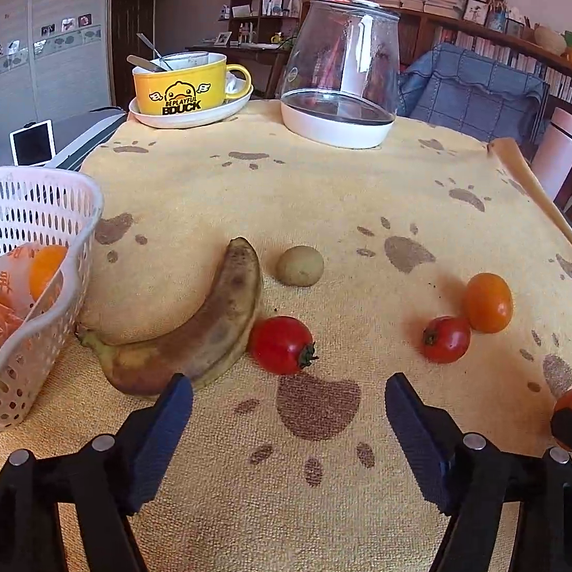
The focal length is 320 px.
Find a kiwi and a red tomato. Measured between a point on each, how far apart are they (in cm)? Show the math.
Kiwi: pixel (300, 266), depth: about 18.9 cm
Red tomato: pixel (282, 345), depth: about 14.7 cm
Offset in the image plane: about 4.2 cm
Depth offset = 18.9 - 14.7 = 4.2 cm
Total distance = sqrt(offset in the image plane^2 + depth offset^2) = sqrt(4.2^2 + 4.2^2) = 5.9 cm
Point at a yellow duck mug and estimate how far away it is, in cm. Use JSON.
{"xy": [181, 86], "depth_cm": 32.2}
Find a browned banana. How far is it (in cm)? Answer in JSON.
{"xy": [196, 330], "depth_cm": 14.4}
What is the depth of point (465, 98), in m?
0.86
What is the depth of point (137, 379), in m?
0.13
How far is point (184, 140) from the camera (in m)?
0.34
